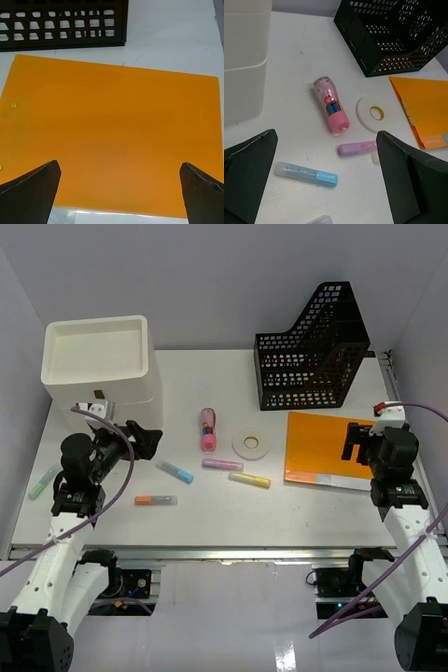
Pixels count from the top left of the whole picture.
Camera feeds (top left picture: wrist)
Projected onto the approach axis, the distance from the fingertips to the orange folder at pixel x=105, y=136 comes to 11.9 centimetres.
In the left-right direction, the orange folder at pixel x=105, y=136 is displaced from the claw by 2.6 centimetres to the left.
